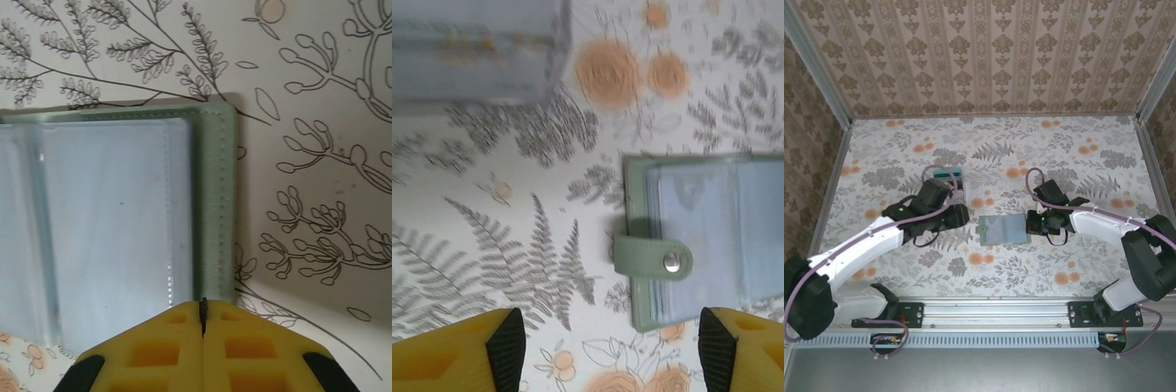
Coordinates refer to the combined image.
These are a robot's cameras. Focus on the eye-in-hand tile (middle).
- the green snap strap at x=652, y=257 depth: 192 mm
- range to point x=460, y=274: 180 mm
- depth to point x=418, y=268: 173 mm
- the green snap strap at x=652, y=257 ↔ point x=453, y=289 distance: 103 mm
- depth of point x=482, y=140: 184 mm
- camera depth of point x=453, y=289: 178 mm
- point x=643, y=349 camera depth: 217 mm
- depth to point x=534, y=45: 160 mm
